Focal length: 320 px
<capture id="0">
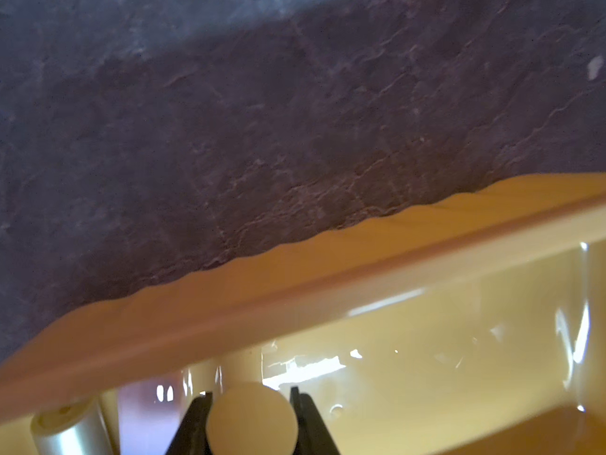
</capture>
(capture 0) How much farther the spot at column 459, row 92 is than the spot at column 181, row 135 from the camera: 2.2 cm.
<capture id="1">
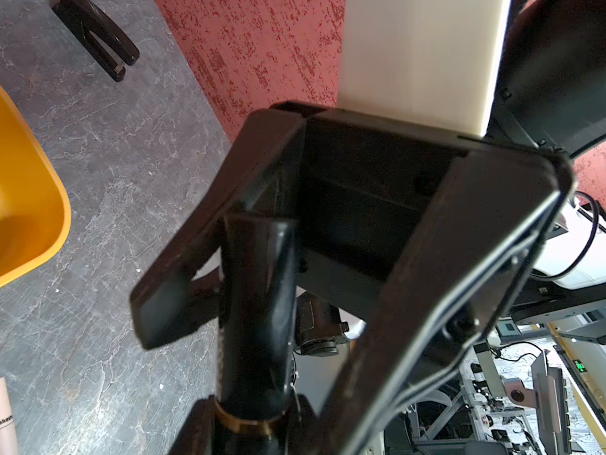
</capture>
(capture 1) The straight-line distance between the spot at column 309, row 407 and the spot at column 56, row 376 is 27.4 cm.
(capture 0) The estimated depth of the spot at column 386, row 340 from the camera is 13.3 cm.
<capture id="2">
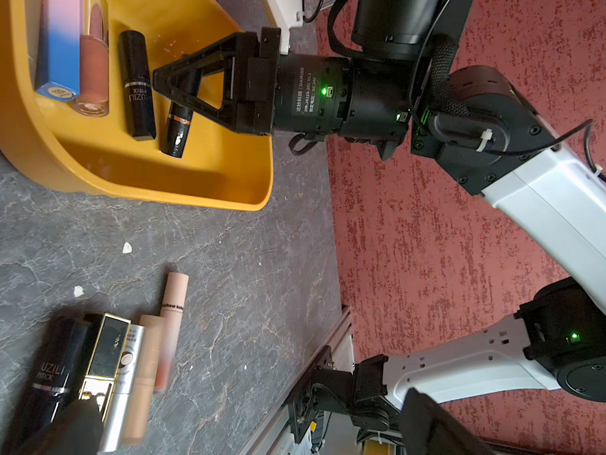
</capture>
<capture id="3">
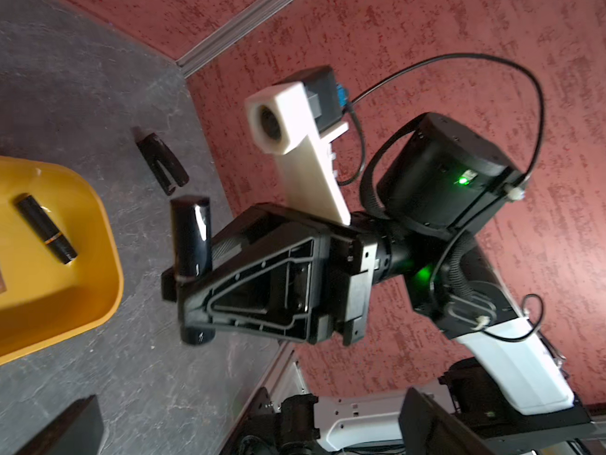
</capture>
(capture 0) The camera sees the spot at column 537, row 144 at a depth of 13.4 cm.
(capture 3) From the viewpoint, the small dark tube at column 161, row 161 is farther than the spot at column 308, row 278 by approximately 35.5 cm.
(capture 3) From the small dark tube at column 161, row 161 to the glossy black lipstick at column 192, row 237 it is 45.0 cm.
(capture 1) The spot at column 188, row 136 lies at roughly 53.8 cm from the camera.
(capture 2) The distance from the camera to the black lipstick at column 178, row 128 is 26.7 cm.
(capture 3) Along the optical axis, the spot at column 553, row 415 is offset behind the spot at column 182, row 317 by 23.0 cm.
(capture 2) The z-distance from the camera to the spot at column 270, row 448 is 42.3 cm.
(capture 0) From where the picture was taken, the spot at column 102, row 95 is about 9.2 cm away.
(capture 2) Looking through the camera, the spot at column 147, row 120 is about 23.7 cm away.
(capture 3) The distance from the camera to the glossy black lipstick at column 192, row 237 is 14.9 cm.
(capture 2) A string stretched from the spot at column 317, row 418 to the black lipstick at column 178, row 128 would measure 50.1 cm.
